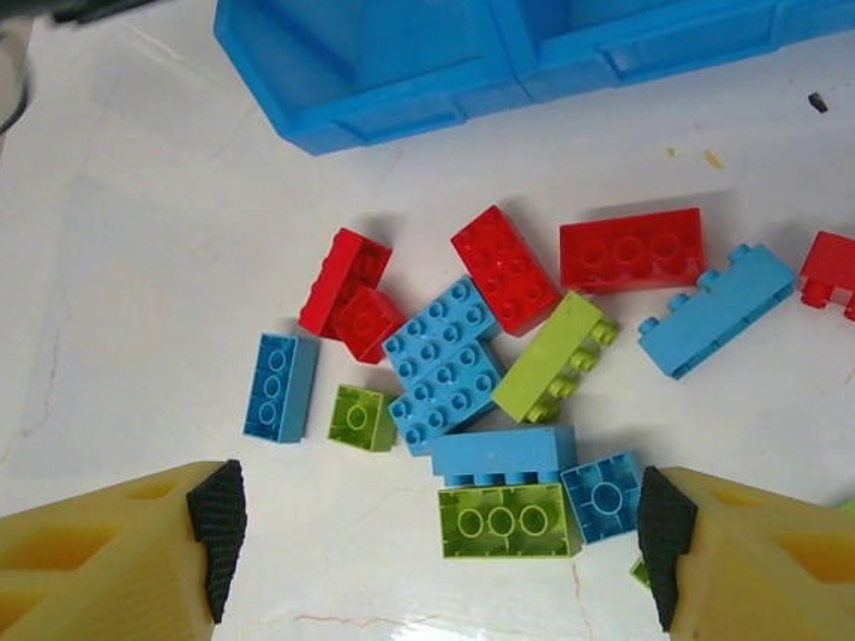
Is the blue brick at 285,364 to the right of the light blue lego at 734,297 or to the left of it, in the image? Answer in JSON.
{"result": "left"}
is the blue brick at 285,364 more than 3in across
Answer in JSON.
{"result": false}
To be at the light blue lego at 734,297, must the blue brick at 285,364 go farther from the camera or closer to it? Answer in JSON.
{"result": "closer"}
